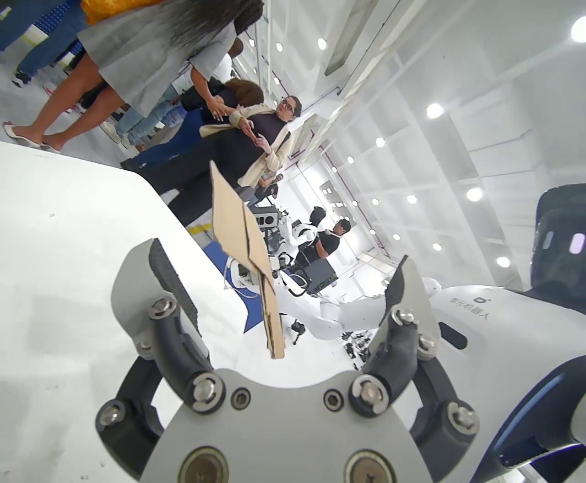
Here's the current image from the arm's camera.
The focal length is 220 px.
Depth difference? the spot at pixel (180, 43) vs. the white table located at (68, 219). 30.8 inches
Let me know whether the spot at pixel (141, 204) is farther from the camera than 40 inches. no
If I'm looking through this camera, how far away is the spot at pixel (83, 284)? 12.0 inches
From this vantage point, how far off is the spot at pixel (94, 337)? 10.8 inches
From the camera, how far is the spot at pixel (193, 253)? 27.2 inches
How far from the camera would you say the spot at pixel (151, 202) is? 25.6 inches
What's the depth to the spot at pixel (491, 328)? 12.2 inches
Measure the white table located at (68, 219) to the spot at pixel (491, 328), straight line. 27.5 inches
